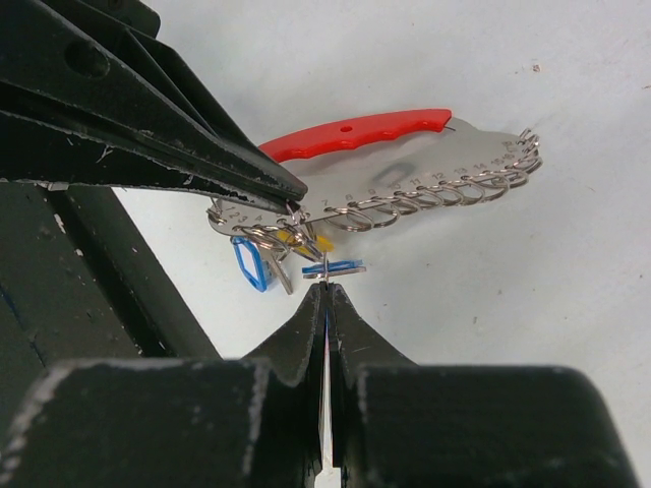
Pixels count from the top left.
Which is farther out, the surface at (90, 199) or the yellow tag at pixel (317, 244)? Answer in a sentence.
Of the surface at (90, 199) and the yellow tag at pixel (317, 244), the camera is farther from the surface at (90, 199).

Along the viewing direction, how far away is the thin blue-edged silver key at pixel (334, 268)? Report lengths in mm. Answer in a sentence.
In this image, the depth of the thin blue-edged silver key at pixel (334, 268) is roughly 158mm.

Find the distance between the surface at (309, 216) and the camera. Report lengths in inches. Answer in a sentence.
The range from the camera to the surface at (309, 216) is 6.1in.

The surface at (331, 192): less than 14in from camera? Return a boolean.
true

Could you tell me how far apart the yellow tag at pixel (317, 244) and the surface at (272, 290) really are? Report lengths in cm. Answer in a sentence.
The 3D distance between the yellow tag at pixel (317, 244) and the surface at (272, 290) comes to 8.1cm.

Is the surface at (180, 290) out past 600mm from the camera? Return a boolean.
false

